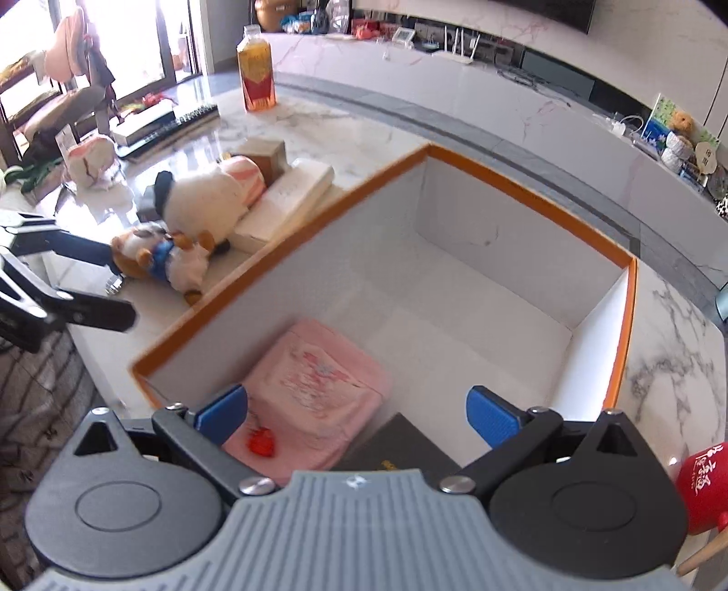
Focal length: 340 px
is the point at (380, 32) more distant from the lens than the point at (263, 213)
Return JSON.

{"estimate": true}

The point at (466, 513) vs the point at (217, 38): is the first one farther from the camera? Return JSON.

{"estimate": false}

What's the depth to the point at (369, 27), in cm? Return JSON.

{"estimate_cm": 152.0}

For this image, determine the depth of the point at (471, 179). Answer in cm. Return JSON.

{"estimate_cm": 26.9}

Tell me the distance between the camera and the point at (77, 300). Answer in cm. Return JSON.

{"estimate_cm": 13.1}

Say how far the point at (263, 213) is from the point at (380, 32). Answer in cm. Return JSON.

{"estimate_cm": 195.8}

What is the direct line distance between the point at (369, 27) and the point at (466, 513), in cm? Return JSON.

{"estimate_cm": 223.7}

